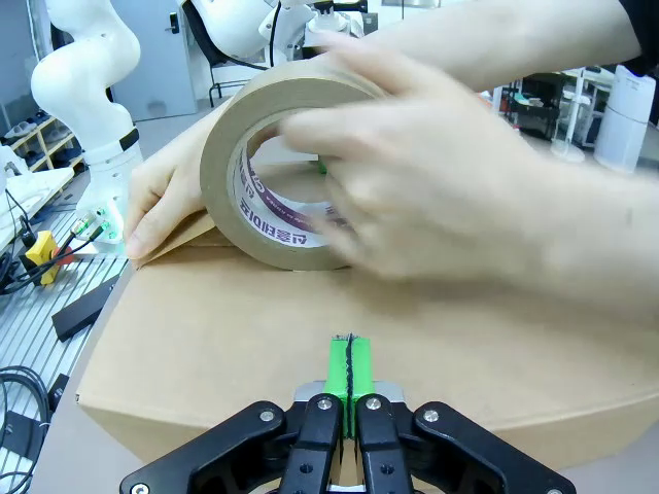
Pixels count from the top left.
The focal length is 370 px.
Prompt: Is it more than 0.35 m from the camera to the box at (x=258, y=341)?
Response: No.

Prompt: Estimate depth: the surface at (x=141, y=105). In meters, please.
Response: 3.392

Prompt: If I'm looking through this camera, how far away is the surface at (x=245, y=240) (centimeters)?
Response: 20.6

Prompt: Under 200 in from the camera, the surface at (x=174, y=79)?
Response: Yes.

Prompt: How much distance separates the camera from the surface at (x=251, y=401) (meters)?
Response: 0.152

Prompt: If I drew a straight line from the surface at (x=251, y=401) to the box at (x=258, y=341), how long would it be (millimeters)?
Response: 32

